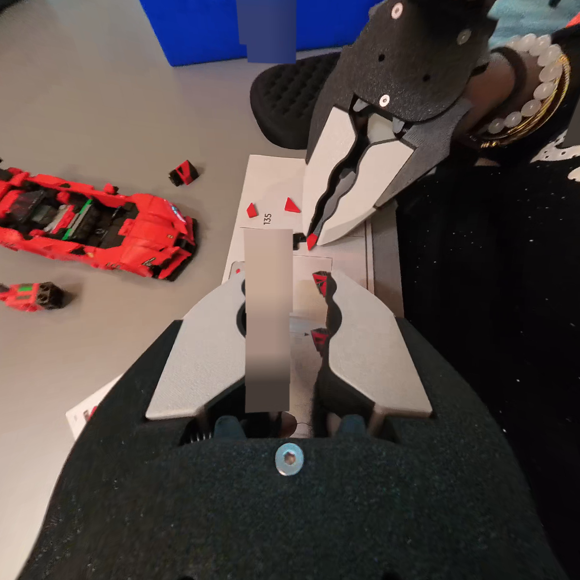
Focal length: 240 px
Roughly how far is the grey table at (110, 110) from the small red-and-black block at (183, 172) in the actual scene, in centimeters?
That's roughly 15.4 cm.
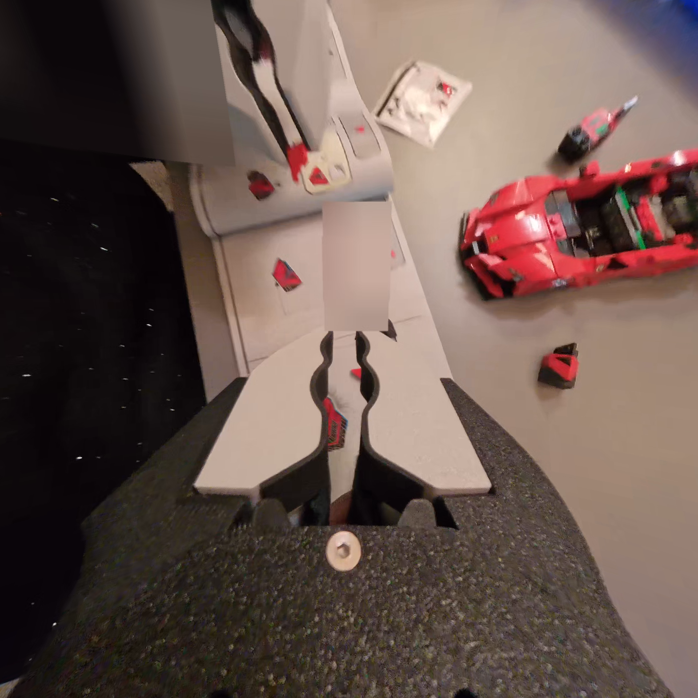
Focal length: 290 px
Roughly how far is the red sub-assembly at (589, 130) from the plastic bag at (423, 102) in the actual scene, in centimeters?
That's roughly 11.3 cm.
